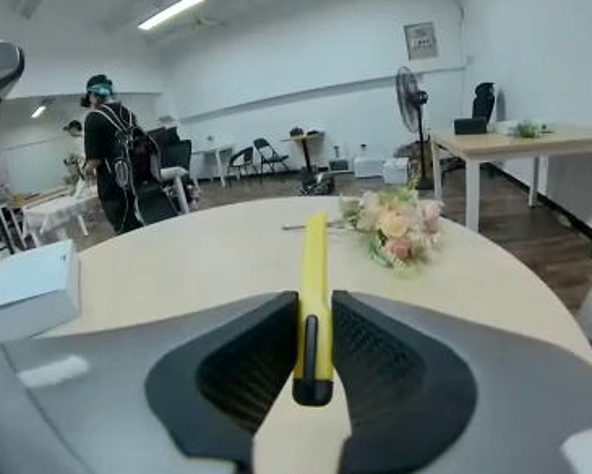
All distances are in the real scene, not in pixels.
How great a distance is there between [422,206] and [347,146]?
4.012m

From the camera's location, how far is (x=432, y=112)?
10.622 feet

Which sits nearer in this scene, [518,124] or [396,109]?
[518,124]

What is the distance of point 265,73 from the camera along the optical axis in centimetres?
371.5

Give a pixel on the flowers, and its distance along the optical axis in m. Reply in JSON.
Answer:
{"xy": [394, 228], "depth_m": 0.339}

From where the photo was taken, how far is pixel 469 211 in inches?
40.86

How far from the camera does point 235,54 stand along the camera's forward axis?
3654mm

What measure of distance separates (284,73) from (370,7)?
6.139 feet

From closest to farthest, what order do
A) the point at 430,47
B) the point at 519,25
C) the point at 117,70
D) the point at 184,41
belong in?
1. the point at 519,25
2. the point at 430,47
3. the point at 117,70
4. the point at 184,41

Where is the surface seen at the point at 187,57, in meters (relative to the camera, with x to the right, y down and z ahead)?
(-2.361, -3.536, 3.937)

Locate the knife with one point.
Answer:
[312, 283]

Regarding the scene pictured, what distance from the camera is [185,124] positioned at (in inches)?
189.14

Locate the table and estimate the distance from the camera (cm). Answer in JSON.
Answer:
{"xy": [187, 267], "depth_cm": 48.6}

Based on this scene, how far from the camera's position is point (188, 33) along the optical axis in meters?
3.643

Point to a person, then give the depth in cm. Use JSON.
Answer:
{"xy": [122, 169], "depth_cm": 134.5}

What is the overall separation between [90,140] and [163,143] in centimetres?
138.8

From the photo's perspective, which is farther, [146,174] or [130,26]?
[130,26]

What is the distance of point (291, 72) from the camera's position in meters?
3.577

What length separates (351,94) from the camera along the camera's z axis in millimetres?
3537

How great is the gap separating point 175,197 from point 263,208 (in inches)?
78.79

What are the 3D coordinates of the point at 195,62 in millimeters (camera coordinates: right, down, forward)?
(-2149, -3395, 3946)
